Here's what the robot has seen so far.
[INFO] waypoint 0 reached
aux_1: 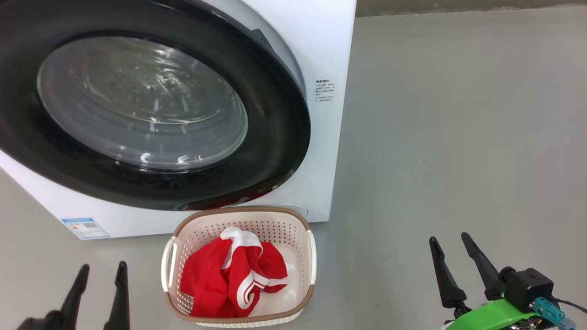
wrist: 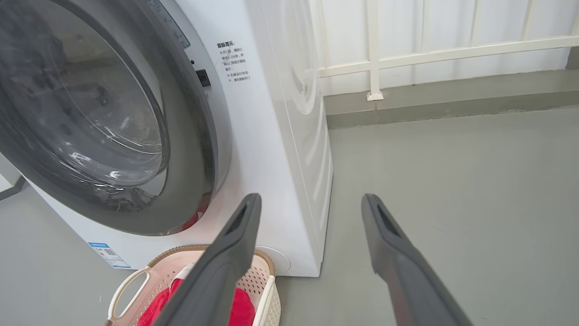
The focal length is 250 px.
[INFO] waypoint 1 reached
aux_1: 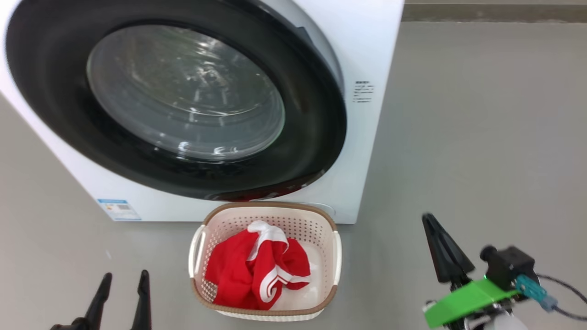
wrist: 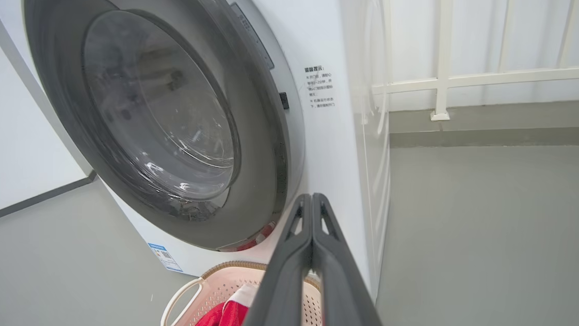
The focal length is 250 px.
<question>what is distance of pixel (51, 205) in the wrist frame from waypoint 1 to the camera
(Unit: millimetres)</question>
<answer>1511</answer>
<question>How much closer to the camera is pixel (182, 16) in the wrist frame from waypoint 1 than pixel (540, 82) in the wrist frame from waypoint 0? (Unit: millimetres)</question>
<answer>757</answer>
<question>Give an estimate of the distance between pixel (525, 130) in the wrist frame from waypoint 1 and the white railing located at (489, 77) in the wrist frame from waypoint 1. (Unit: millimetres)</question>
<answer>259</answer>
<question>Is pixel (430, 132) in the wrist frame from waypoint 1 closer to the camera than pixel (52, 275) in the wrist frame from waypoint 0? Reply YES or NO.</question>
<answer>NO.</answer>
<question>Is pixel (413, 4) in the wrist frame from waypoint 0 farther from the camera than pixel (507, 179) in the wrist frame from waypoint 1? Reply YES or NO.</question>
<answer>YES.</answer>
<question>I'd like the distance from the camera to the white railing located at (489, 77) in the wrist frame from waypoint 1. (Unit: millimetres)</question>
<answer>1011</answer>
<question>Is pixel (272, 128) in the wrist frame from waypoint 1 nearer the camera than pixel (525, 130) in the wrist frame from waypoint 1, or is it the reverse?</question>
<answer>pixel (272, 128) in the wrist frame from waypoint 1</answer>
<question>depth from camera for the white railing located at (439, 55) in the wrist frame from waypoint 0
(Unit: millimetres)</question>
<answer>1116</answer>
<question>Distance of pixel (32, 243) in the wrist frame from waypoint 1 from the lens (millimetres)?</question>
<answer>1163</answer>
